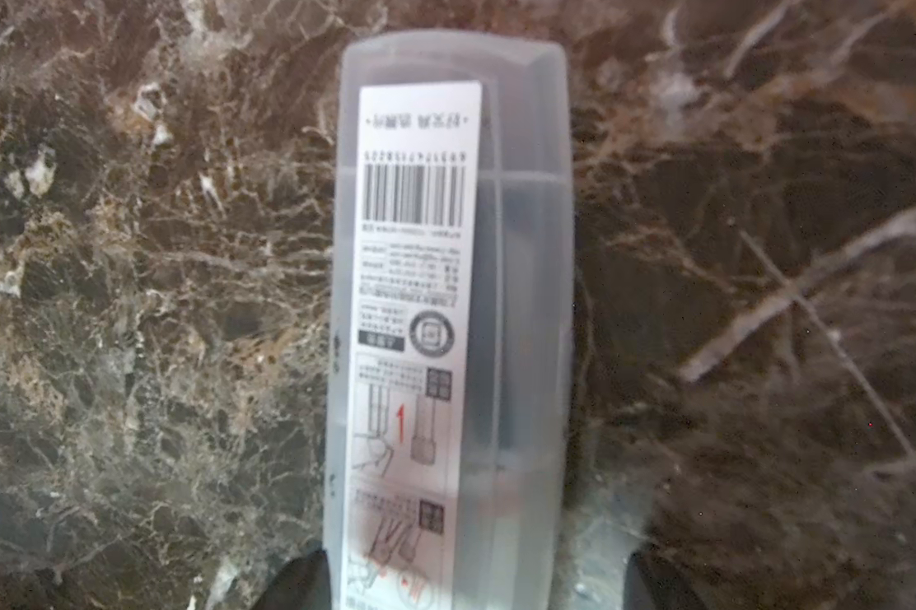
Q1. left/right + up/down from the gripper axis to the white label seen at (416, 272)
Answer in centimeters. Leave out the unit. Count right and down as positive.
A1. [-1.0, -4.4]

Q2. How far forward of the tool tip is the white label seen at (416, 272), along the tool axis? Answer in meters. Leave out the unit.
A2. 0.023

